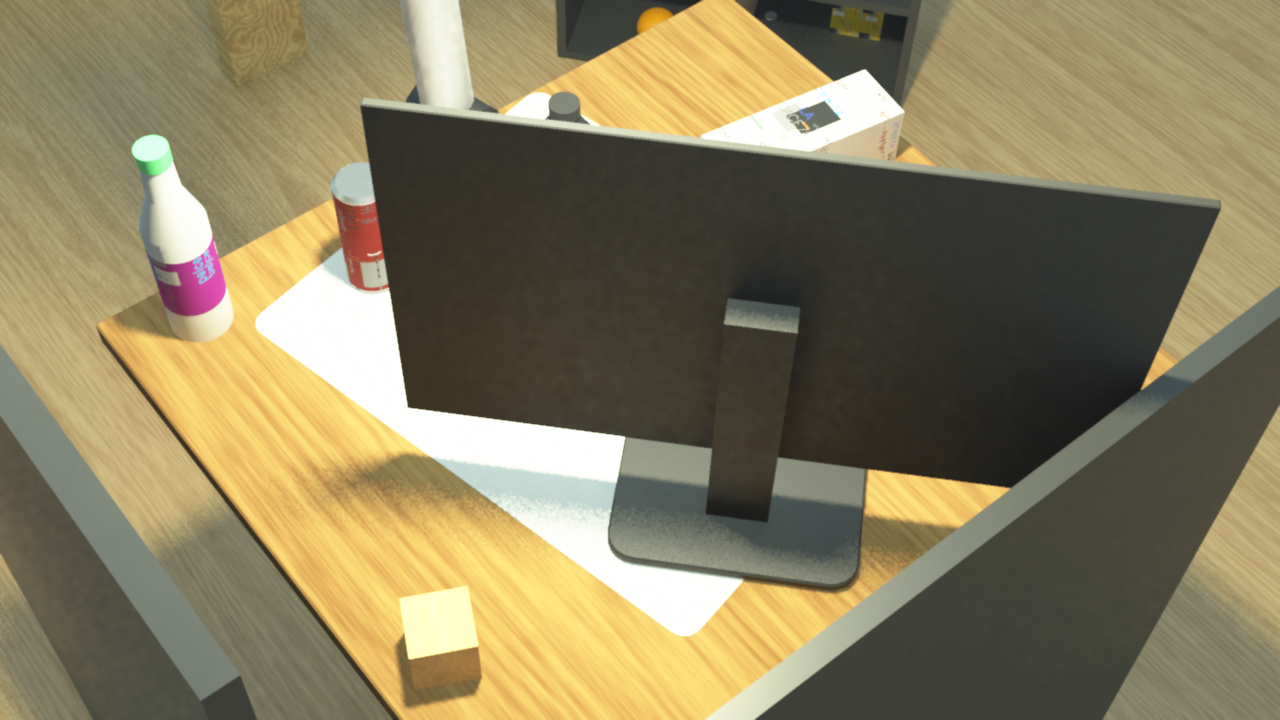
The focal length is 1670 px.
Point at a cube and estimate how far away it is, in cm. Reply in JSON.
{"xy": [441, 638], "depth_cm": 134.0}
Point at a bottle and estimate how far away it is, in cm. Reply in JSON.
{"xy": [180, 248], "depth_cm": 147.8}
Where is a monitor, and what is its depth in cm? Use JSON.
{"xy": [764, 318], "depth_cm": 125.6}
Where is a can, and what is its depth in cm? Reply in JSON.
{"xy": [359, 227], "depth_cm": 154.2}
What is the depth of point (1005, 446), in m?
1.368
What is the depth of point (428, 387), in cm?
142.2
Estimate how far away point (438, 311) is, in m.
1.335
